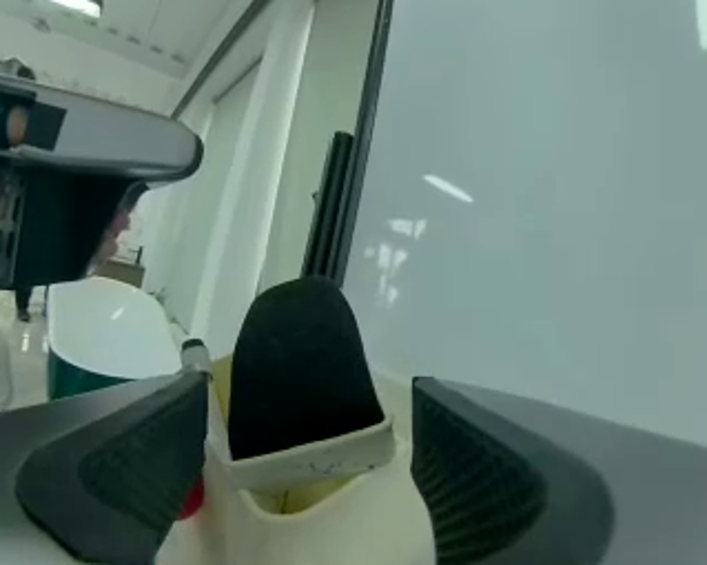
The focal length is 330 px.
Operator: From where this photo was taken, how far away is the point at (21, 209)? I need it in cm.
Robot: 11.7 cm.
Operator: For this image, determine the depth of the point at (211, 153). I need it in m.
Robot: 2.662 m.
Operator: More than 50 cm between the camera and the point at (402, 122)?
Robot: No.
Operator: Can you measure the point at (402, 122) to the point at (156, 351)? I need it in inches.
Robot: 66.0 in.
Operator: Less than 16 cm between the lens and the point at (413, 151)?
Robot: No.
